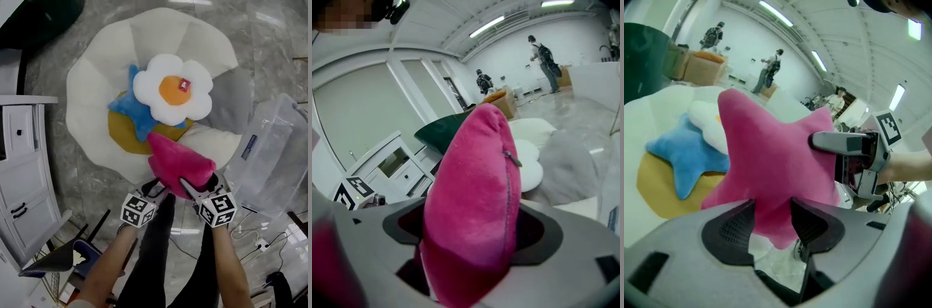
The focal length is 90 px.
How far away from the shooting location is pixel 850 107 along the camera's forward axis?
336.4 cm

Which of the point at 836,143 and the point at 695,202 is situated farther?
the point at 695,202

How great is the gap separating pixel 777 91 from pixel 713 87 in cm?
227.6

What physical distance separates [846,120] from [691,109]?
5390 millimetres

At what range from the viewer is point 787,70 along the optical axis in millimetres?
3371

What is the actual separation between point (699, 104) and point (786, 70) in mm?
4948

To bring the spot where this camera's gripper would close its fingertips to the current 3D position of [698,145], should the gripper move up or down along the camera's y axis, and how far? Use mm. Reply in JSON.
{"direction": "up", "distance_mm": 79}

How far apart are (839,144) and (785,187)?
0.295ft

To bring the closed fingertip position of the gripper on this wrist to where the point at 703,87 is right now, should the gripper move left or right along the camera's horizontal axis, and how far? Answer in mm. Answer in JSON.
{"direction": "left", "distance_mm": 433}

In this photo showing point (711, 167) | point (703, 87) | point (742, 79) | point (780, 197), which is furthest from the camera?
point (742, 79)

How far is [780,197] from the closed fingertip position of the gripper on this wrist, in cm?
1.2

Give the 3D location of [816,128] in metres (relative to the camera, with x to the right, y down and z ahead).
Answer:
(0.061, -0.041, 0.139)

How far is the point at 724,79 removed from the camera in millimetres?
2013

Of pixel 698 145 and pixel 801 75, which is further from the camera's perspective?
pixel 801 75

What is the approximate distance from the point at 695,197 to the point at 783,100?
2.37 meters

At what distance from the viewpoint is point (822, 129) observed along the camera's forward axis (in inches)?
5.55

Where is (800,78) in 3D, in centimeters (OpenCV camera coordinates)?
(129.6, -399.9, 397.1)

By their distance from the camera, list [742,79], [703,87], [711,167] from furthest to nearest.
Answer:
[742,79]
[703,87]
[711,167]

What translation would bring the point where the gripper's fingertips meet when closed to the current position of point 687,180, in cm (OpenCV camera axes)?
(-27.3, 3.0, 8.5)

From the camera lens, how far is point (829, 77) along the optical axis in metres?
3.60

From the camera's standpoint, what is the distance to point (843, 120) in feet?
12.47

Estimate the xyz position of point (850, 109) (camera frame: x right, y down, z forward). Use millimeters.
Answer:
(3361, -2054, 3402)

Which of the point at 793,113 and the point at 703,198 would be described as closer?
the point at 703,198

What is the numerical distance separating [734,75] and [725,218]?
14.738 feet

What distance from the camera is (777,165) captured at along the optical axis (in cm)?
10.2

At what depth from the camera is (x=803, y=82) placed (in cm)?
422.1

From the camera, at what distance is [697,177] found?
9.07 inches
